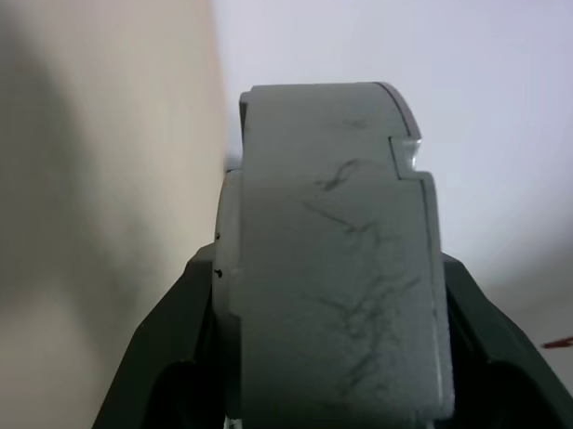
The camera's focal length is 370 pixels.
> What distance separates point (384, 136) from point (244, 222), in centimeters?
Roughly 3.1 cm.
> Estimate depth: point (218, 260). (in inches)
Maybe 2.7 in.
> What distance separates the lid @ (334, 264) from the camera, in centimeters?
It's 5.8 cm away.
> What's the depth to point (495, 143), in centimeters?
It's about 79.4 cm away.
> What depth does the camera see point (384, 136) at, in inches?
I'd estimate 2.7 in.
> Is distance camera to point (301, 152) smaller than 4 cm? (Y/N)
N
